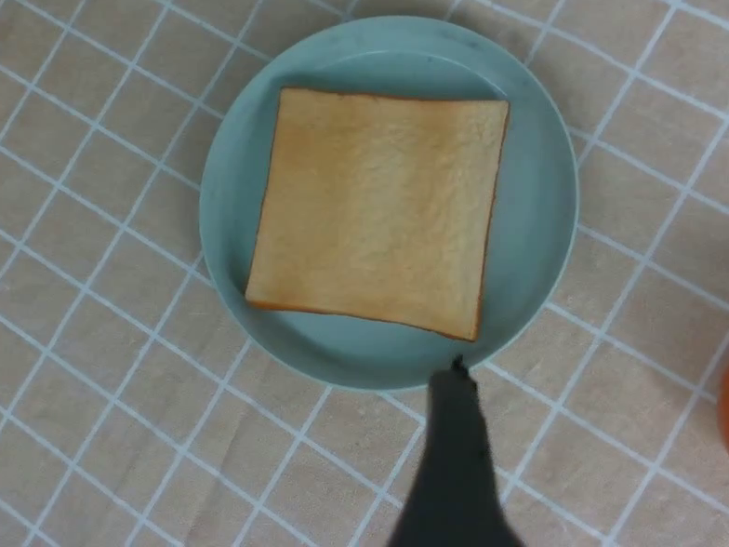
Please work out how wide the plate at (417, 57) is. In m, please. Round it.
I'd put it at 0.19 metres.
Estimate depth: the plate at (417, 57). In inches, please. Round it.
About 17 inches from the camera.
